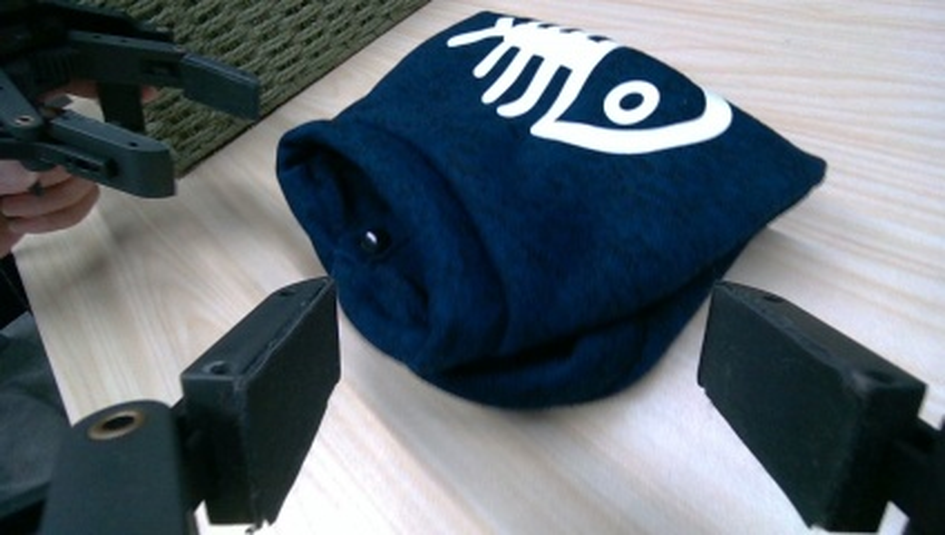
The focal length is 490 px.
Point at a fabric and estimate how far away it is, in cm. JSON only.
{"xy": [533, 195], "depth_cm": 16.9}
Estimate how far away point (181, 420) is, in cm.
6.3
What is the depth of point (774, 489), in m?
0.141
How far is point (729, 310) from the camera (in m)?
0.086
